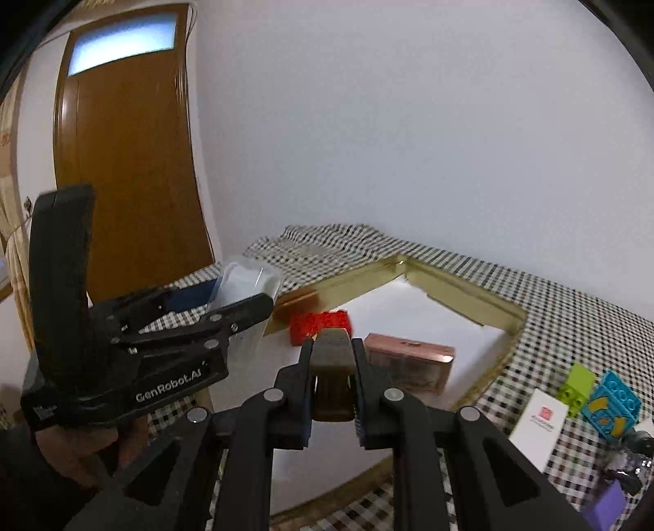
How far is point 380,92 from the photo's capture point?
14.34 inches

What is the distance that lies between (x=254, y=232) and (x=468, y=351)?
810 millimetres

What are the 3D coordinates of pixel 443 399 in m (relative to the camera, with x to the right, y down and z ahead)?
(0.090, 0.094, 0.165)

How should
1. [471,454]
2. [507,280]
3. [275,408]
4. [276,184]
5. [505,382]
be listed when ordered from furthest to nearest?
[276,184] → [507,280] → [505,382] → [275,408] → [471,454]

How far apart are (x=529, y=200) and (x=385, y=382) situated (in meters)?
0.376

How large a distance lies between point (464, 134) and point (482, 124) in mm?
38

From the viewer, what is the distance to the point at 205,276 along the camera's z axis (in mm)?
418

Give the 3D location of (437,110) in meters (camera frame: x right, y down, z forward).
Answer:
(0.180, -0.278, 0.314)

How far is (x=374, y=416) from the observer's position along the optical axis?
70 mm

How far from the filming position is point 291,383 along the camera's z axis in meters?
0.086

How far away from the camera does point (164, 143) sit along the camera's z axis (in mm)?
824

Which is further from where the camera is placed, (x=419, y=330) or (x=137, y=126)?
(x=137, y=126)

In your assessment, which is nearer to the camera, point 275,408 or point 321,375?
point 275,408

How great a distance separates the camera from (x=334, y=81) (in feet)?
1.341

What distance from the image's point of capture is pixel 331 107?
44.9cm

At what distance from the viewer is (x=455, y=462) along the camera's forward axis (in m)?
0.053

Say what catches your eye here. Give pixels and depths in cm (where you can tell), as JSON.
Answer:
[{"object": "white card box", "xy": [540, 421]}, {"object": "red brick", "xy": [321, 323]}, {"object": "brown door", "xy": [131, 163], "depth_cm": 75.6}, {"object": "pink box", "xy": [409, 360], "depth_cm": 16.3}, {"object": "brown wooden comb", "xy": [332, 388], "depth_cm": 9.1}, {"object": "purple block", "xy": [605, 503]}]

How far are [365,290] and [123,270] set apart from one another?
116.4 centimetres
